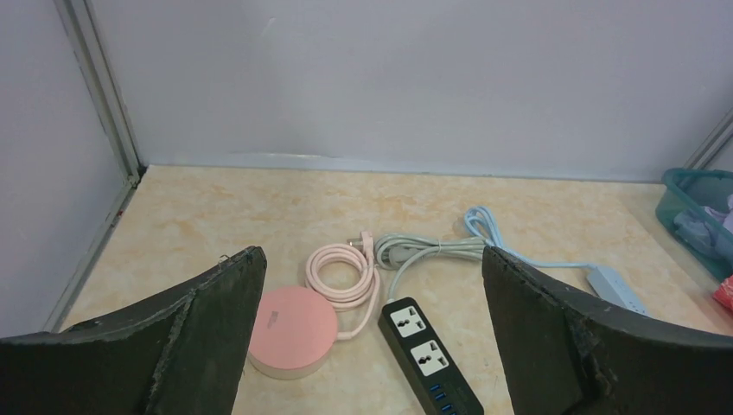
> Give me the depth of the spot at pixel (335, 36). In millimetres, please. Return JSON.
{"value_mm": 592}
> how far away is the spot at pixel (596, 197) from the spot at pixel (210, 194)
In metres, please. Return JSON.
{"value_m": 0.758}
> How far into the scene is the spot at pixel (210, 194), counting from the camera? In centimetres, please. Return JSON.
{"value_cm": 62.8}
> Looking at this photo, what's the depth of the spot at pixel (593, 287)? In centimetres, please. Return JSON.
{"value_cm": 57.7}
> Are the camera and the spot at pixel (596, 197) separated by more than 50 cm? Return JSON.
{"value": true}
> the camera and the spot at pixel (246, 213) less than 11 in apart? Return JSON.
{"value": false}
